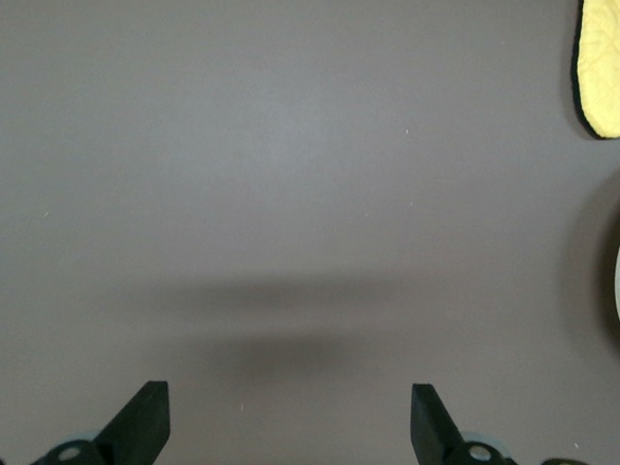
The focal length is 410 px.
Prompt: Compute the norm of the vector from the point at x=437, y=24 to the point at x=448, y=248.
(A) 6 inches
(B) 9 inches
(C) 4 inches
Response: B

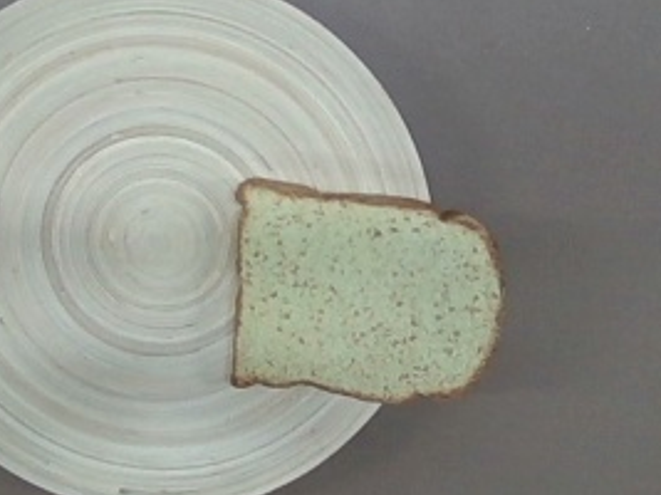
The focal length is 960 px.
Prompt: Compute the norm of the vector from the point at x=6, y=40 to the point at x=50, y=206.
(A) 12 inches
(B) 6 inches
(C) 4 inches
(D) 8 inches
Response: C

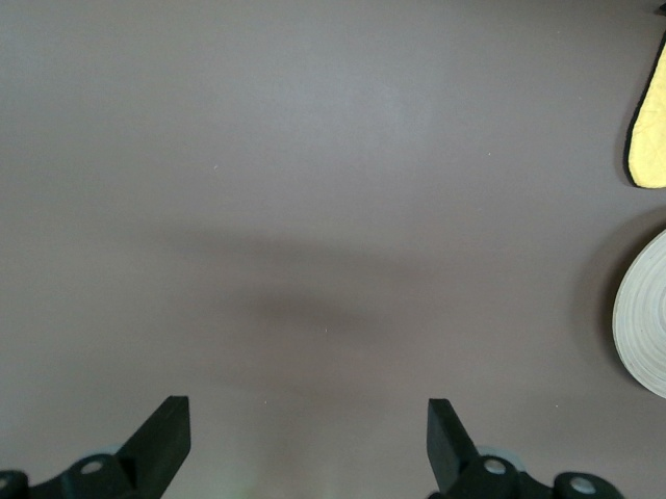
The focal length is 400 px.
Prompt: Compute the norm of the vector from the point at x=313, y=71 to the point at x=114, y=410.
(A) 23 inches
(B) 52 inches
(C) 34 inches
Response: A

